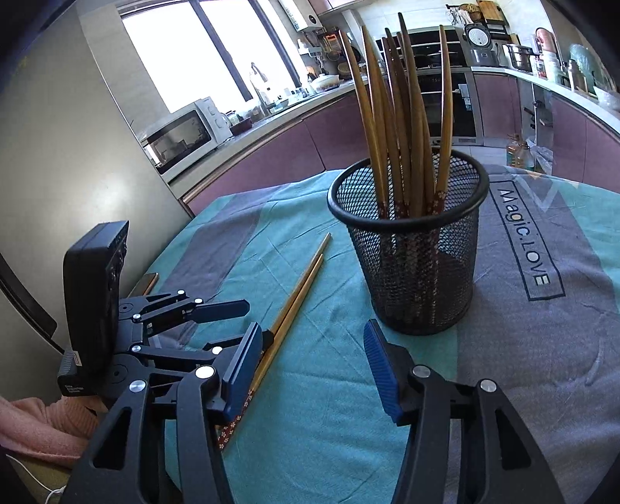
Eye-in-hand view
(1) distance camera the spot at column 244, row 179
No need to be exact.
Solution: 78cm
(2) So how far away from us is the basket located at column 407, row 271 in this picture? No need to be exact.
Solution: 11cm
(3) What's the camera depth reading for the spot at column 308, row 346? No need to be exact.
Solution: 17cm
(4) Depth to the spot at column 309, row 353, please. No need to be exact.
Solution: 16cm
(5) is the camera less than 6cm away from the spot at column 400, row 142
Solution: No
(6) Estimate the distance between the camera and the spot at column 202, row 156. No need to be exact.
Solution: 81cm
